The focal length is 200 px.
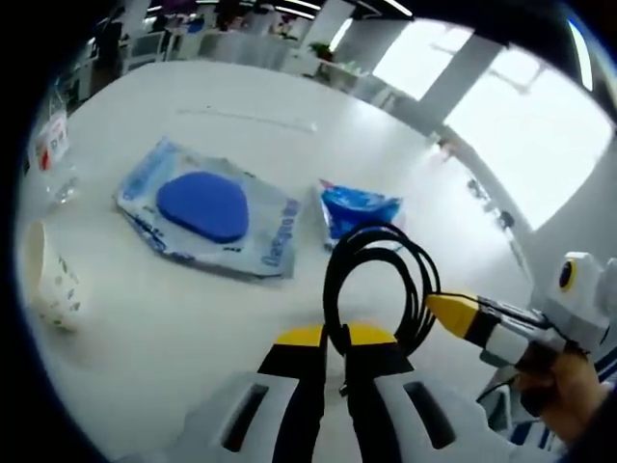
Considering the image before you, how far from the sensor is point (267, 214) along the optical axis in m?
0.207

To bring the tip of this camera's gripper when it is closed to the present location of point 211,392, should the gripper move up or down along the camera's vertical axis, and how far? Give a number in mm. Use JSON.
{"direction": "down", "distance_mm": 65}

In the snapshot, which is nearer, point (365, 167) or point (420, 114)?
point (365, 167)

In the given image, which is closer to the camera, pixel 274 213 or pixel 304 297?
pixel 304 297

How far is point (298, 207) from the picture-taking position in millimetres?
222

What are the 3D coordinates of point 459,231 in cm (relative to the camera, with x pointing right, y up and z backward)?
(34.0, 1.6, -45.4)

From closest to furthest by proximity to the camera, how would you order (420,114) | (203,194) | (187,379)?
1. (187,379)
2. (203,194)
3. (420,114)

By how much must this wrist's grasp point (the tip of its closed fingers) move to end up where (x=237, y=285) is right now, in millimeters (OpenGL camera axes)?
(-76, 8, -38)

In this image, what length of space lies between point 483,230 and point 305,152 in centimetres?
68.4

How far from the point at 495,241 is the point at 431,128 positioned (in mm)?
2268

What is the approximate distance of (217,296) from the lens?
149 millimetres

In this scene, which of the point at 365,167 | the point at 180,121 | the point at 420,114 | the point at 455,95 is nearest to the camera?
the point at 180,121

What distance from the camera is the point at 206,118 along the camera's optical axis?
0.277m

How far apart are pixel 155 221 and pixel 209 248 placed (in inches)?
2.65

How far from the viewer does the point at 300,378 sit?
61mm

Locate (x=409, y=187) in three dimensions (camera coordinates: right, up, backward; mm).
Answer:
(188, 115, -440)

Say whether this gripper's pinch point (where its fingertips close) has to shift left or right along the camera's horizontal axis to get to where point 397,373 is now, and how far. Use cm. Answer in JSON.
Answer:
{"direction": "right", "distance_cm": 2.7}

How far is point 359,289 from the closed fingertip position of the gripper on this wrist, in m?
0.100

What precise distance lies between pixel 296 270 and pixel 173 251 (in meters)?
0.121

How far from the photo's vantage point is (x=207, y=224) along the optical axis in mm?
169

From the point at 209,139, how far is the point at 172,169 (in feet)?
0.337

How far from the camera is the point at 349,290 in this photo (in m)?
0.211

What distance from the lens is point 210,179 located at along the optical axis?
0.193m

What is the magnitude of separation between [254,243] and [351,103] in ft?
2.658

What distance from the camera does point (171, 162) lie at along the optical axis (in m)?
0.176

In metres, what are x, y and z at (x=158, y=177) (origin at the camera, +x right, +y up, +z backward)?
(-0.190, 0.068, -0.163)

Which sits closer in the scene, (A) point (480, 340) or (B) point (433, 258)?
(A) point (480, 340)
